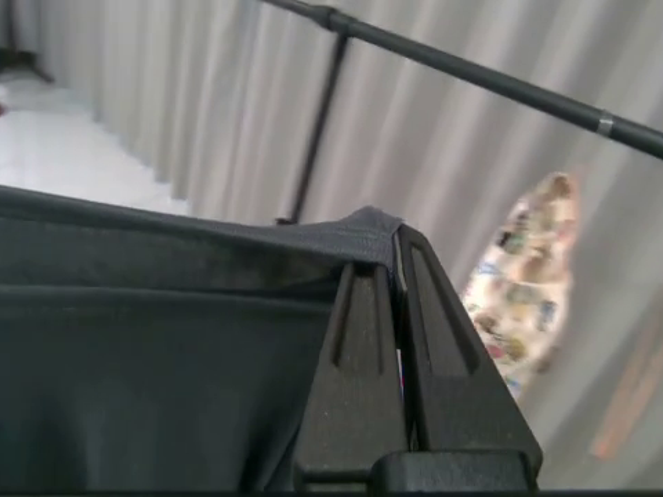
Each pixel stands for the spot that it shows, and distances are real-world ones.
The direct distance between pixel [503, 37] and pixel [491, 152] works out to 28 centimeters.
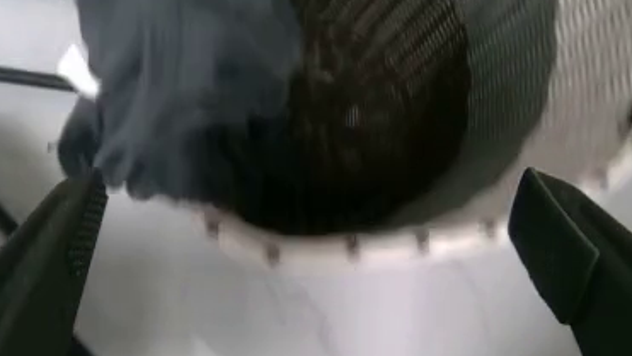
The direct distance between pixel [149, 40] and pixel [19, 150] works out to 50 centimeters.
